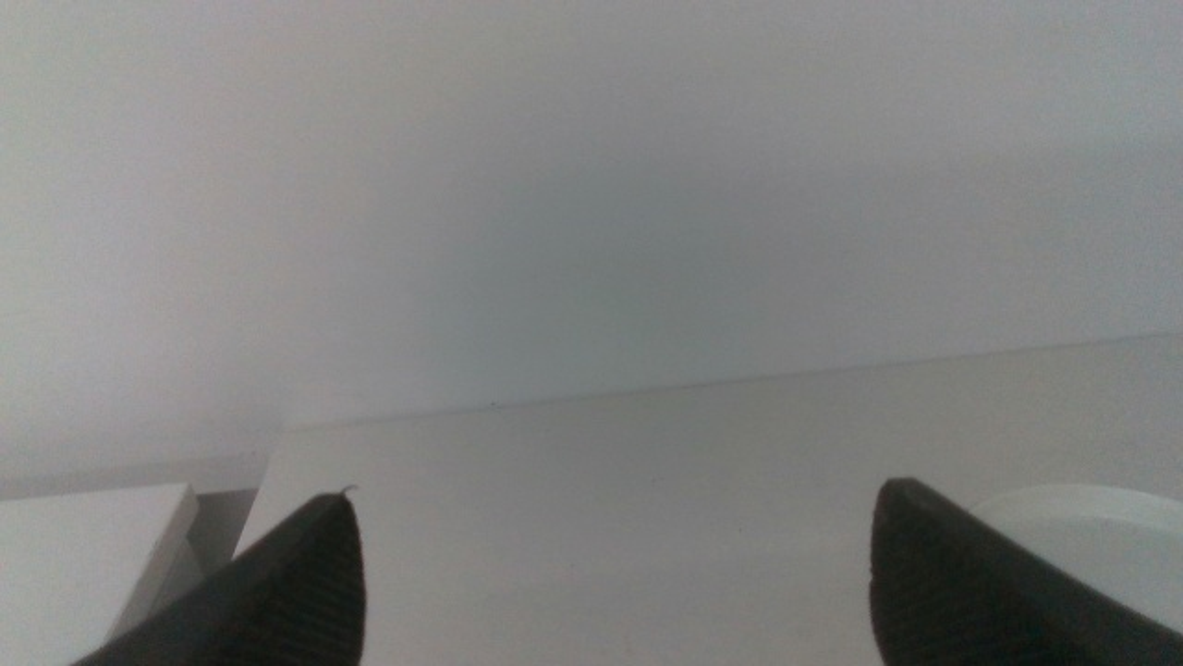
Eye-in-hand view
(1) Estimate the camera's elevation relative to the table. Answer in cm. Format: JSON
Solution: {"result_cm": 38.4}
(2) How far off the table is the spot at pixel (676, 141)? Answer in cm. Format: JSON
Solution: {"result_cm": 21.3}
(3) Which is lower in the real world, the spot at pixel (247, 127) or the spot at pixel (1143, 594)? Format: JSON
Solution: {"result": "spot at pixel (1143, 594)"}
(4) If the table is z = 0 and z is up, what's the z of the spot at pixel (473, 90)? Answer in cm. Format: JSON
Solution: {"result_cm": 26.2}
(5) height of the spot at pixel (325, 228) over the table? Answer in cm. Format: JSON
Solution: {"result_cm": 17.2}
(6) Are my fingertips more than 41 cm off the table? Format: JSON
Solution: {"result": false}
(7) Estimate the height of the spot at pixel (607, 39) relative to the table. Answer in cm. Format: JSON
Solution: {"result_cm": 28.8}
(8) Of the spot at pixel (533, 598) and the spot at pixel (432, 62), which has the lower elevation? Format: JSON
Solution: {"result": "spot at pixel (533, 598)"}
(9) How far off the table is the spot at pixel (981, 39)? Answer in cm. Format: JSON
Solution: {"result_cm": 26.4}
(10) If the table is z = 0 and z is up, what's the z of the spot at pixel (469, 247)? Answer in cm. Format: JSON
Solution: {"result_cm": 14.5}
